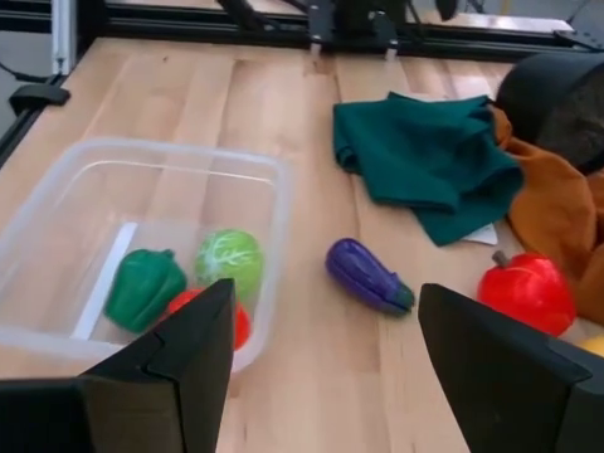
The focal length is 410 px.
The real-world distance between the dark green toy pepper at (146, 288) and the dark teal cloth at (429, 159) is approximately 29 cm.
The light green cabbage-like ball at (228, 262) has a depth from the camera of 27 cm.
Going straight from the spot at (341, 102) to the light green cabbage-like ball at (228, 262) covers 31 cm.
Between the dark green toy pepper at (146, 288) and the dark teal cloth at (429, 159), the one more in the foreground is the dark green toy pepper.
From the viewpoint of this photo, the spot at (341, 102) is 50 cm away.
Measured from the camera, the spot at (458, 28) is 65 cm away.
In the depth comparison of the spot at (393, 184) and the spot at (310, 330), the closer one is the spot at (310, 330).
